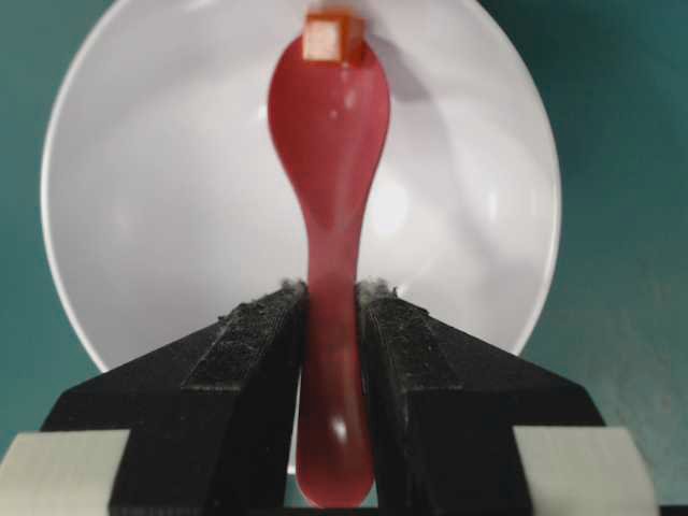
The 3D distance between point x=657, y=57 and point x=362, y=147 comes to 133 millimetres.
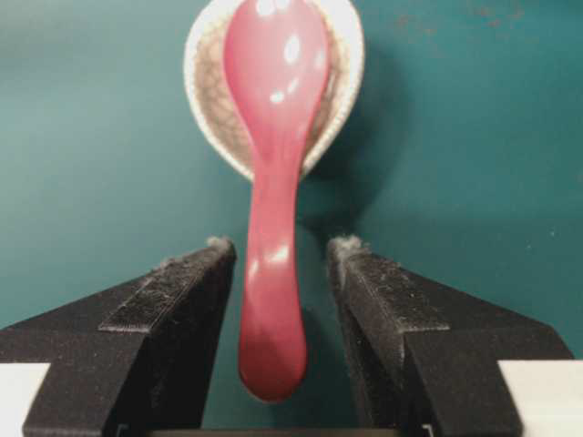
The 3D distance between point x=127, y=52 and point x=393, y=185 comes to 131 millimetres.
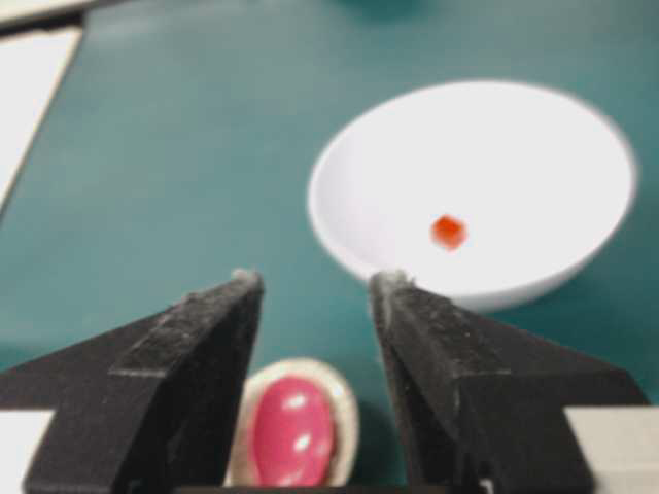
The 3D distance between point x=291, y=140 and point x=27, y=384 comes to 435 millimetres.
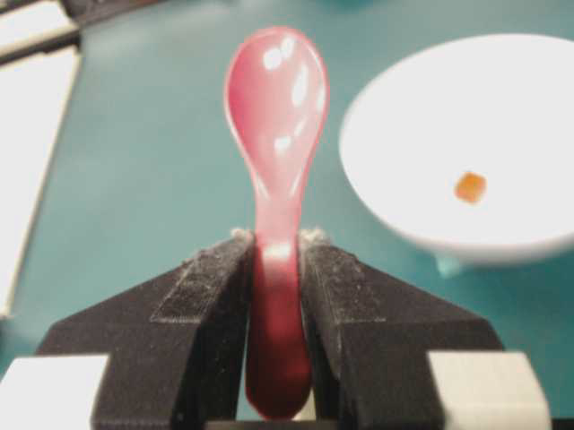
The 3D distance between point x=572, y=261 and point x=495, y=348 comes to 272 millimetres.
